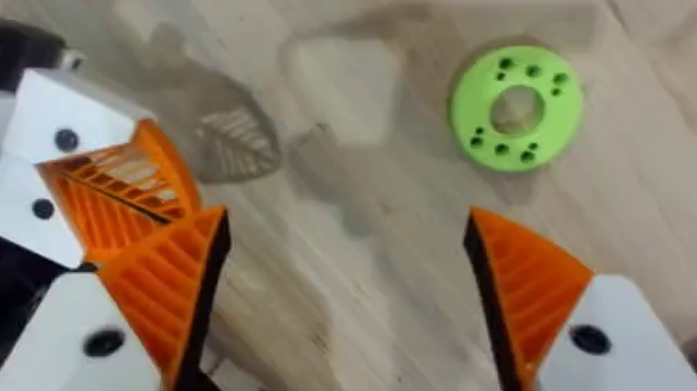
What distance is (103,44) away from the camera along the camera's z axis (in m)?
0.394

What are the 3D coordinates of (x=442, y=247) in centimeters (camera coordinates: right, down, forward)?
(7.7, 4.3, 42.4)

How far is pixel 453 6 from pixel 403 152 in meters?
0.110

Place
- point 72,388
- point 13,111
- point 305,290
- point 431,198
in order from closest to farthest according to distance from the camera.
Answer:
point 72,388
point 13,111
point 431,198
point 305,290

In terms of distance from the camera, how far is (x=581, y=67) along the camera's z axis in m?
0.374

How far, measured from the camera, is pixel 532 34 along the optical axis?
37.0 centimetres

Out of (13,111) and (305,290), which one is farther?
(305,290)

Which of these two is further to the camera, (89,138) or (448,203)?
(448,203)

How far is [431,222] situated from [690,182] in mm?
195

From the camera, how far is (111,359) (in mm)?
115

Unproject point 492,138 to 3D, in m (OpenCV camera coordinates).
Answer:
(0.104, -0.041, 0.373)

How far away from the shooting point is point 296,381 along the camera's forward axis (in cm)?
47.4

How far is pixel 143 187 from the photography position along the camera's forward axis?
10.06 inches

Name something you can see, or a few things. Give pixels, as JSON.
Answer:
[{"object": "green ring", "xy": [515, 108]}]

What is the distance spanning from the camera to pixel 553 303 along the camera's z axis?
0.452ft

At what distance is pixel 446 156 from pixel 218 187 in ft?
0.611

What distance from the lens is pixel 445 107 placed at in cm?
38.9

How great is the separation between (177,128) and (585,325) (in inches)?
13.95
